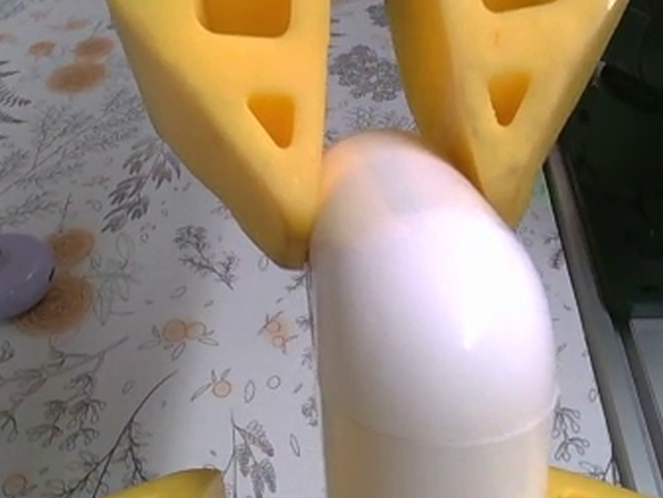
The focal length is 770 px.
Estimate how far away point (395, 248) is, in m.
0.069
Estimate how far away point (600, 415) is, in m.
0.321
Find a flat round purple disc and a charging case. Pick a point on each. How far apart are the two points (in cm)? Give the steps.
Flat round purple disc: at (2, 273), depth ~ 36.3 cm
Charging case: at (425, 378), depth ~ 6.2 cm
Offset in the image plane ~ 17.2 cm
Depth offset = 36.3 - 6.2 = 30.1 cm
Distance = sqrt(offset in the image plane**2 + depth offset**2) = sqrt(17.2**2 + 30.1**2) = 34.7 cm
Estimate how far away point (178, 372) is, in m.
0.343
